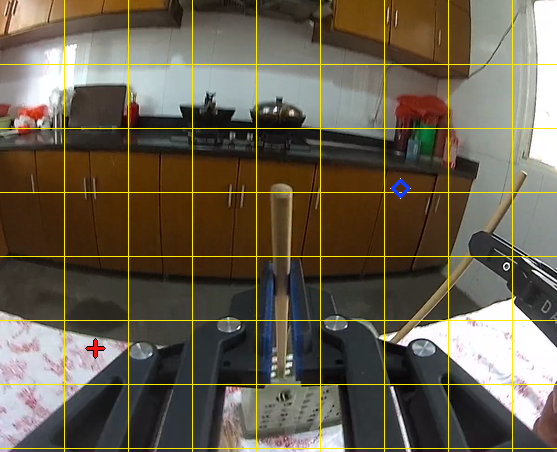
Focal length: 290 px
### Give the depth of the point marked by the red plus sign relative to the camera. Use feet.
1.1 feet.

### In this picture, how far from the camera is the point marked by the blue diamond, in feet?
4.8 feet.

